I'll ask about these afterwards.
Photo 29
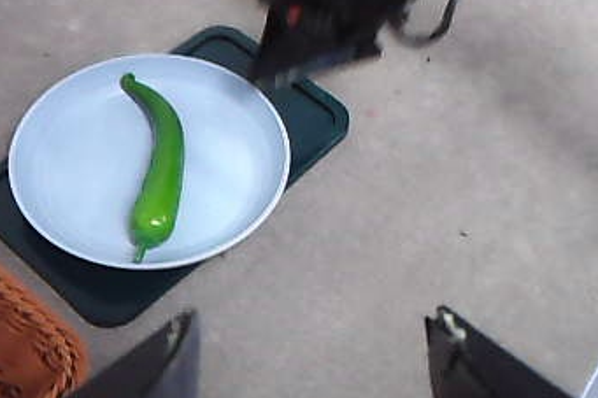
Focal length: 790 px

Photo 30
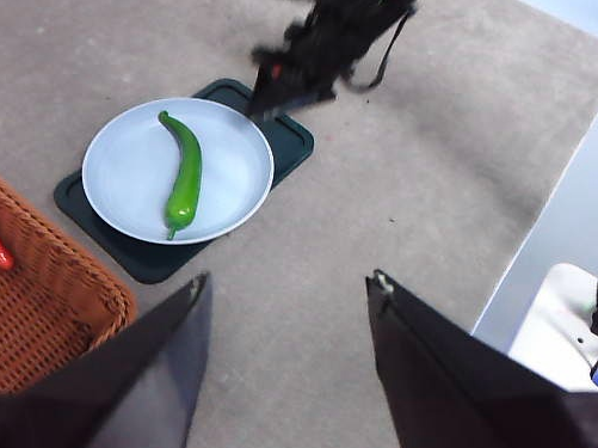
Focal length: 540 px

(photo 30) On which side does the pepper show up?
Left.
